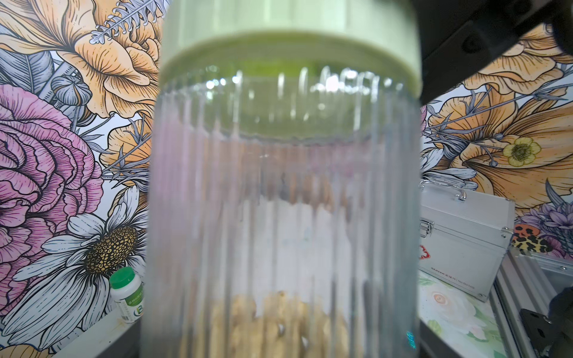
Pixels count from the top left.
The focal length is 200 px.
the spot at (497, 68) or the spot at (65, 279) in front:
The spot at (65, 279)
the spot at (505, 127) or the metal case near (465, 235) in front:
The metal case near (465, 235)
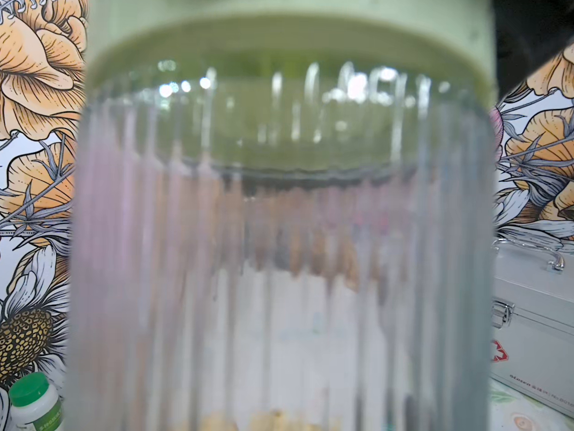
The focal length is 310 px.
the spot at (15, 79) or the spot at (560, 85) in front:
The spot at (15, 79)
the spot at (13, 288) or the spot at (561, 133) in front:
The spot at (13, 288)
